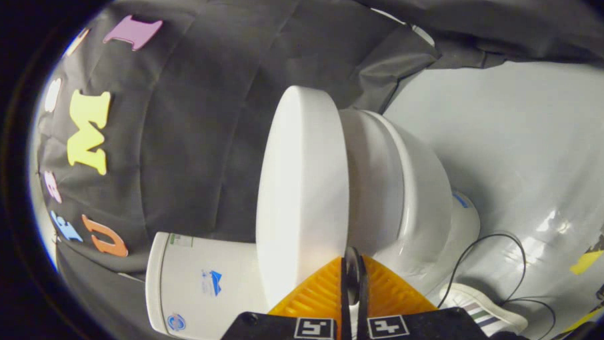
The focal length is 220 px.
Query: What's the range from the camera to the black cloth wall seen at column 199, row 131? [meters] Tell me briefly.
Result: Looks like 0.838 meters.
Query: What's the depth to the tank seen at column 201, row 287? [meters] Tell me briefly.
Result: 0.398 meters or so.
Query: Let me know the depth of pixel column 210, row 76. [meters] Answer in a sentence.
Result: Its depth is about 0.738 meters.
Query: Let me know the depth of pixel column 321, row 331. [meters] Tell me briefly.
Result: Estimated at 0.058 meters.
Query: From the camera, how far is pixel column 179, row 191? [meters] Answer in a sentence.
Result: I'd say 0.919 meters.
